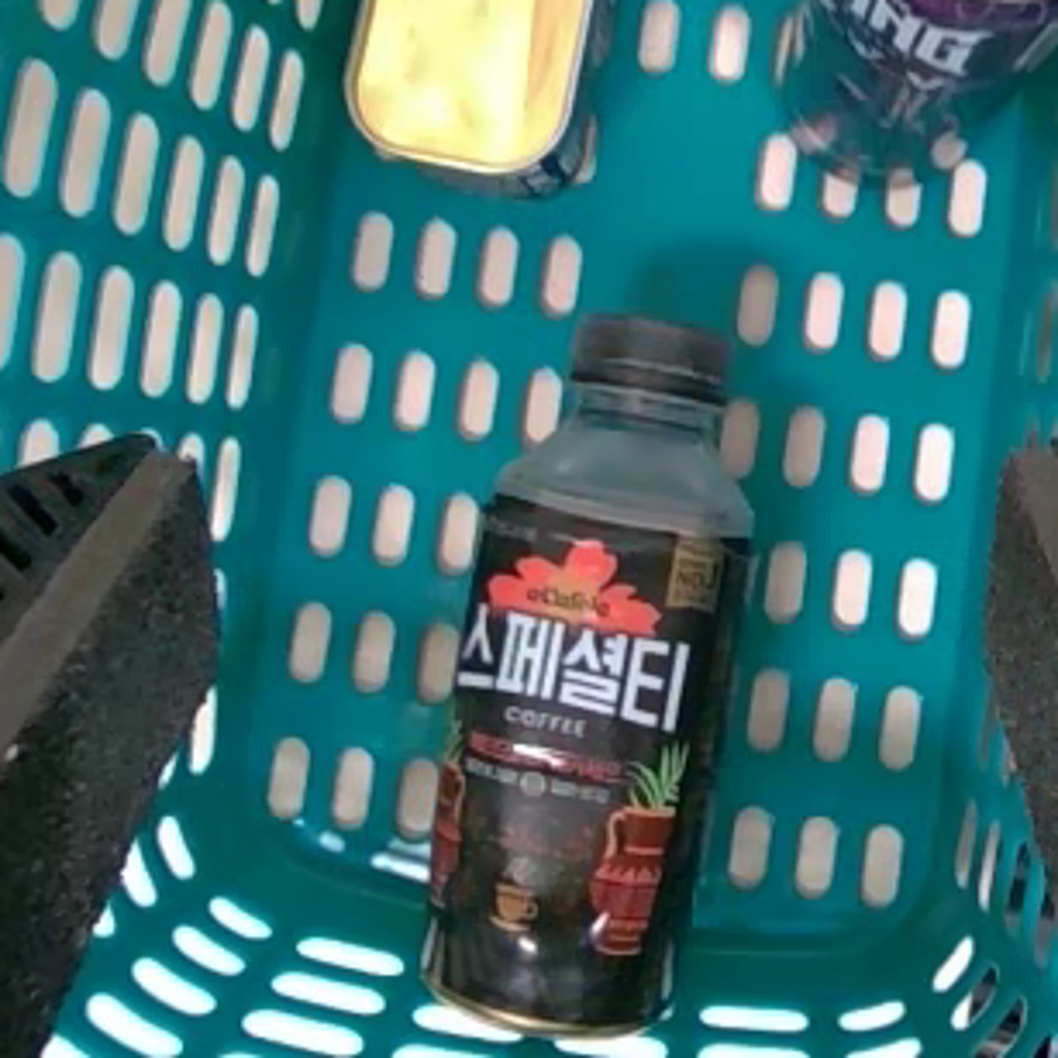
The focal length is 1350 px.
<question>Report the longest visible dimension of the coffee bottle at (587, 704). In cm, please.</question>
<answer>16.2 centimetres</answer>
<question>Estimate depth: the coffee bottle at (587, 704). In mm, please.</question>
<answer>299 millimetres</answer>
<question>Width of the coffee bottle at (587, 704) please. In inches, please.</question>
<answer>2.4 inches</answer>
